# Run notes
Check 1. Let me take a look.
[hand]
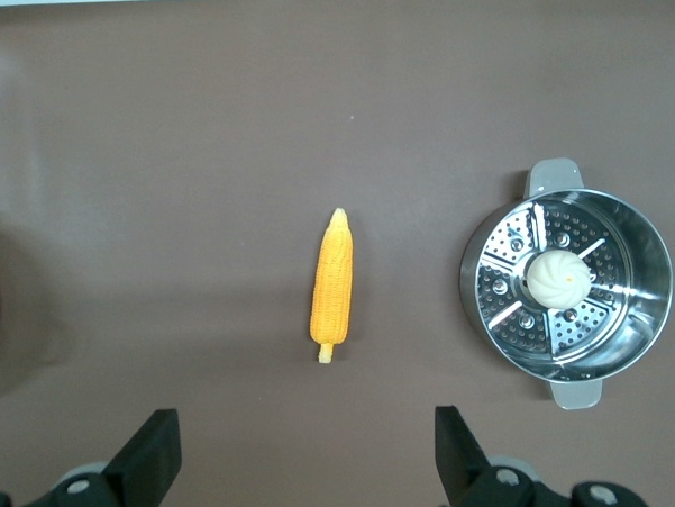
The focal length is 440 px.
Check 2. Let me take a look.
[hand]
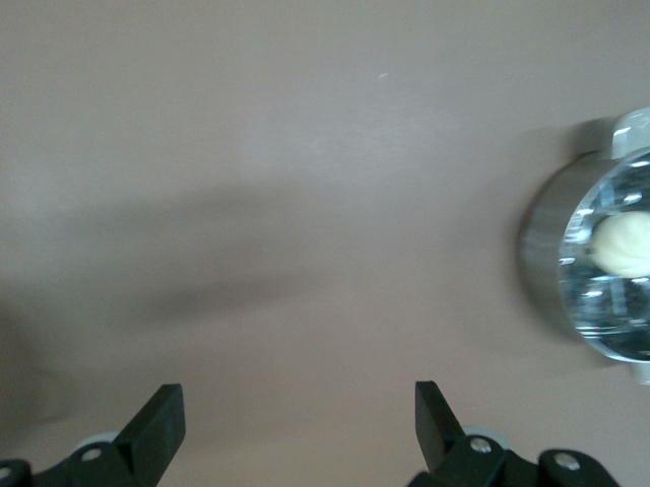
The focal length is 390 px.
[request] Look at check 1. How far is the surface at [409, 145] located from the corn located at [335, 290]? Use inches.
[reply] Looks like 8.8 inches.
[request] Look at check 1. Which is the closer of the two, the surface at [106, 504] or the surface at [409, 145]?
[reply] The surface at [106, 504] is in front.
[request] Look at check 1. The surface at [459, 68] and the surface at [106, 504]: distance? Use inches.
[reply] That's roughly 24.5 inches.
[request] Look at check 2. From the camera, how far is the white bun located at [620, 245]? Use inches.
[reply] Estimated at 17.8 inches.
